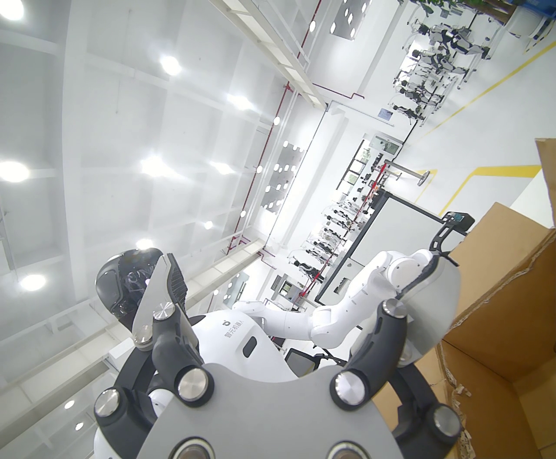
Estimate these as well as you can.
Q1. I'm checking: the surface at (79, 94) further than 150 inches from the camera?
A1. No

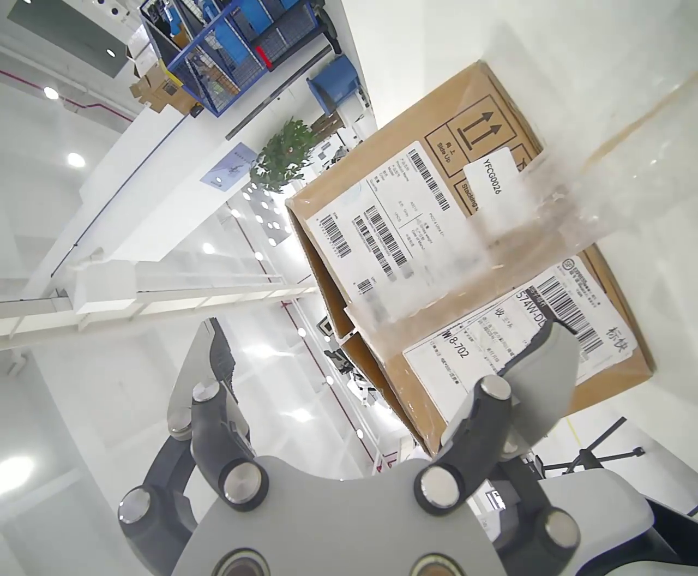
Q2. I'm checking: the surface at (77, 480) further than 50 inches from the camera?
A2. Yes

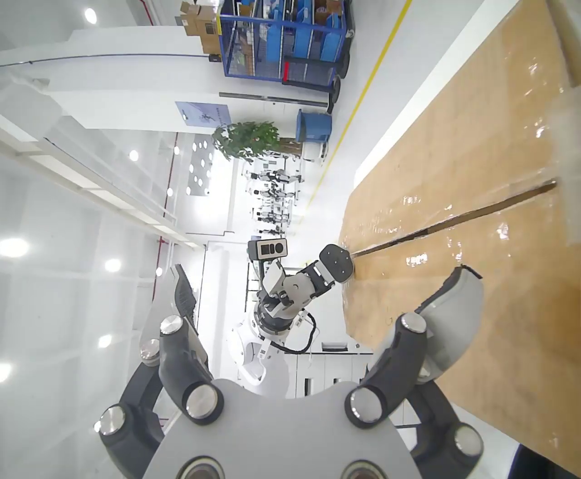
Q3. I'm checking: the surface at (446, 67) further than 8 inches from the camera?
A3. Yes

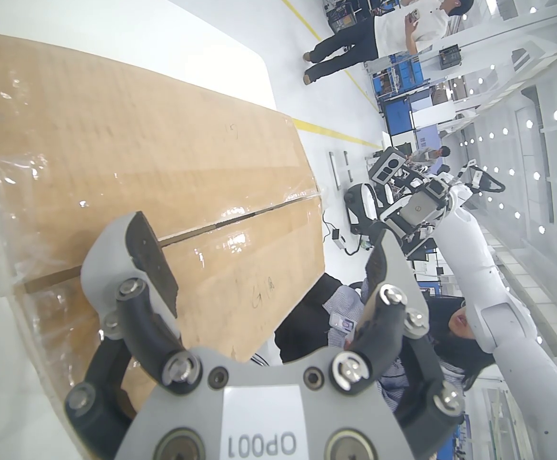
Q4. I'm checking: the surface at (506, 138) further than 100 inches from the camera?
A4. Yes

